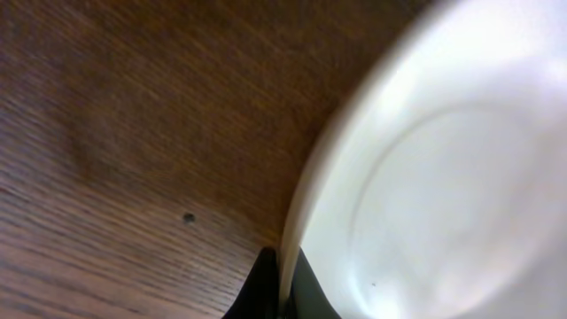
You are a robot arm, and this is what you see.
From the lens, the spot at pixel column 35, row 81 is about 8.3 cm away.
Along the camera's viewing axis, the spot at pixel column 262, row 96 is 10.4 cm out.
Seen from the camera, of the spot at pixel column 50, row 118 and the spot at pixel column 332, row 123 the further one is the spot at pixel column 332, row 123.
The estimated depth of the spot at pixel column 345, row 190 from the camera is 11.8 cm.
